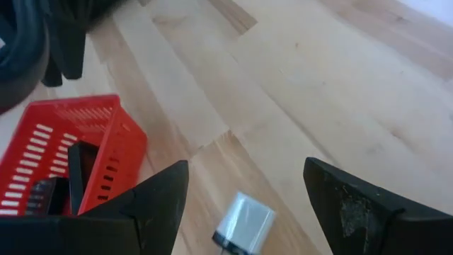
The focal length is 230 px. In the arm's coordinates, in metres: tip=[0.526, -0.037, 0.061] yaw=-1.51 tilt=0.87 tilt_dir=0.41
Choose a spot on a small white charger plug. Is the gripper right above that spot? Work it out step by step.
Small white charger plug: at (244, 221)
Spot straight below the gripper: (276, 193)
Gap right in the image ≈ -0.016 m
Gap up in the image ≈ -0.020 m
Image right, in the arm's axes = (cos(yaw), sin(yaw)) = (cos(-1.51), sin(-1.51)) = (0.061, -0.998)
Image up, in the arm's axes = (-sin(yaw), cos(yaw)) = (0.998, 0.061)
Move = gap right × image right + gap up × image up = -0.016 × (0.061, -0.998) + (-0.020) × (0.998, 0.061) = (-0.021, 0.015) m
Target = tip + move = (0.526, -0.037) + (-0.021, 0.015) = (0.505, -0.022) m
Distance to move = √((-0.021)² + 0.015²) = 0.026 m
Lined up (within 0.02 m)? 0.026 ≥ 0.02, so no
